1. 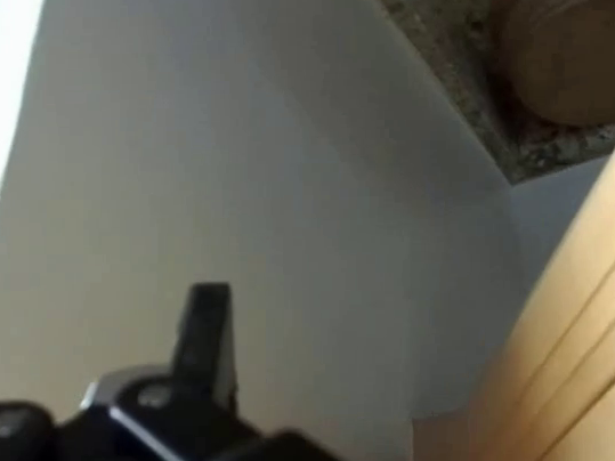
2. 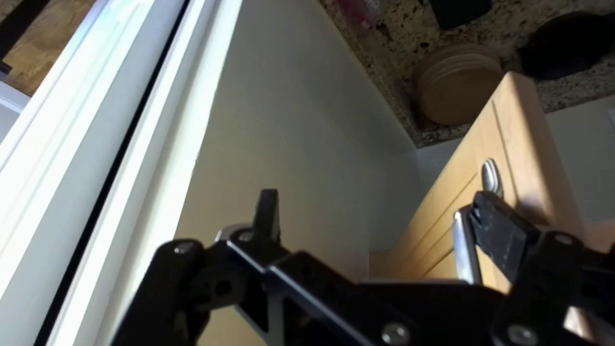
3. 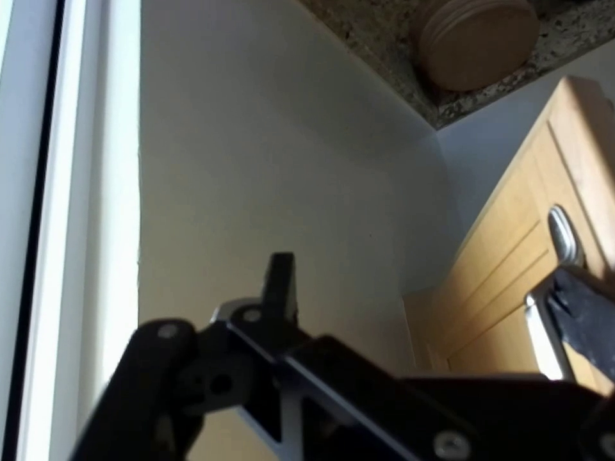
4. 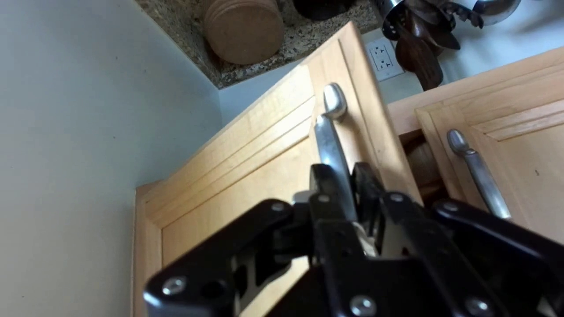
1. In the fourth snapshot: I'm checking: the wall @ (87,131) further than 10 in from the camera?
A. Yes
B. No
A.
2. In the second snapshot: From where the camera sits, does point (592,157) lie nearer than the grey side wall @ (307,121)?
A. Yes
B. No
B.
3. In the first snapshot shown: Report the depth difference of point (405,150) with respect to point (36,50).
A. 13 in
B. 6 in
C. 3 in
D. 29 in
A.
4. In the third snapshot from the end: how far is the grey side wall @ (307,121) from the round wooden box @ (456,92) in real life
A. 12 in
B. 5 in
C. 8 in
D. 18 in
D.
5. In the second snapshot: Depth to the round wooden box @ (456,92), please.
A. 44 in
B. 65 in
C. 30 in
C.
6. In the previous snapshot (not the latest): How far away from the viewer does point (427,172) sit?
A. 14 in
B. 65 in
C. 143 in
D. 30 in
D.
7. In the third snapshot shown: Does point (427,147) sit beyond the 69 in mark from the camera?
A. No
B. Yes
A.
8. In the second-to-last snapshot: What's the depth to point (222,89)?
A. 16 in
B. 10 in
A.
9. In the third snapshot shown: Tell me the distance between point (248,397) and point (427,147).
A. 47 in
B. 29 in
B.
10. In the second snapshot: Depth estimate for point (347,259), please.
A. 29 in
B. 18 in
B.
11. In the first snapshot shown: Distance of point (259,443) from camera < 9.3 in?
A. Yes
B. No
A.
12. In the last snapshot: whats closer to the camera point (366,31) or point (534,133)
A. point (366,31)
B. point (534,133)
B.
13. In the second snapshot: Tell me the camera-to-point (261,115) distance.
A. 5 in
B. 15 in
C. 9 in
B.
